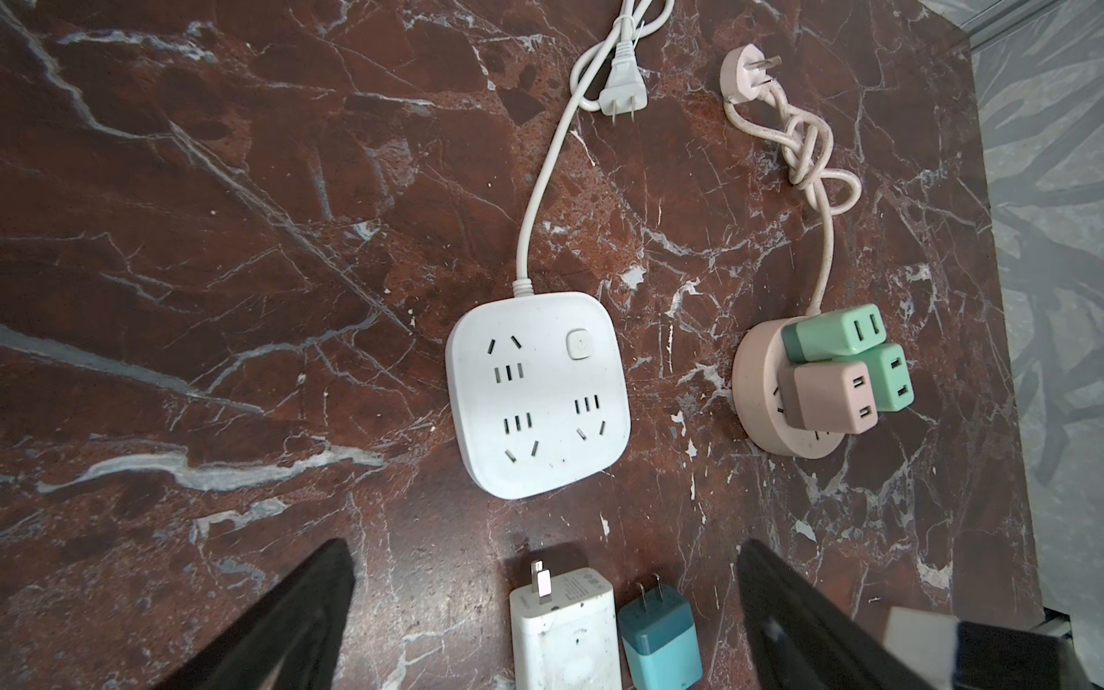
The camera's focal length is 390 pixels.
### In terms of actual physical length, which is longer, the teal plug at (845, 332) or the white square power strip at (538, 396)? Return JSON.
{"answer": "white square power strip"}

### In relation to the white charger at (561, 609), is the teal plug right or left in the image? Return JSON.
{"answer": "right"}

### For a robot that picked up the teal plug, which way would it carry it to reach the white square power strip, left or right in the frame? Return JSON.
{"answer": "left"}

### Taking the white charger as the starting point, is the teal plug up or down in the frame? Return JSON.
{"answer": "up"}

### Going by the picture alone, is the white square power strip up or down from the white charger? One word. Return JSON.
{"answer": "up"}

